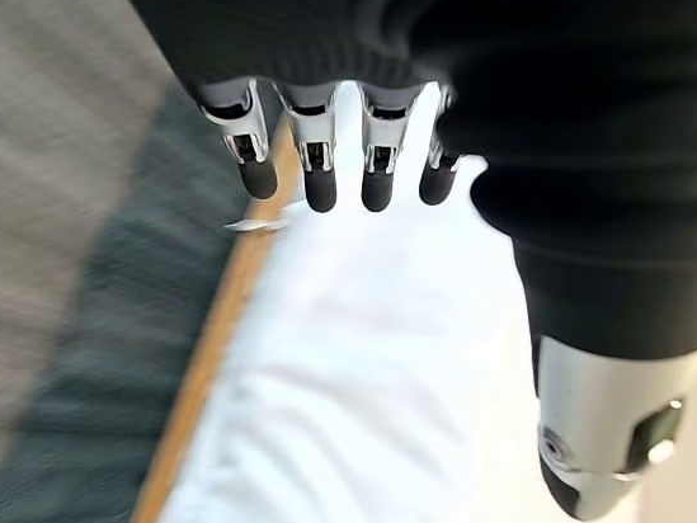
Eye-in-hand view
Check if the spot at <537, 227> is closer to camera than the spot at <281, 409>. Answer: Yes.
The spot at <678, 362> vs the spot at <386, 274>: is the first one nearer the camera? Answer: Yes.
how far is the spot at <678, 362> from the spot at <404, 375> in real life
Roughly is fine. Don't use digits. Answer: Two hundred seventy-three millimetres.
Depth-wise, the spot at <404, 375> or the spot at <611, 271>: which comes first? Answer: The spot at <611, 271>.
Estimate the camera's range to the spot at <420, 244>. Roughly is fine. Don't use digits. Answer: Three hundred sixty-nine millimetres.
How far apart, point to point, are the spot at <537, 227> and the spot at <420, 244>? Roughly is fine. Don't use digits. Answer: Three hundred twelve millimetres.
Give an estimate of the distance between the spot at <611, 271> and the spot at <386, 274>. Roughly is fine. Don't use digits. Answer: Three hundred ten millimetres.
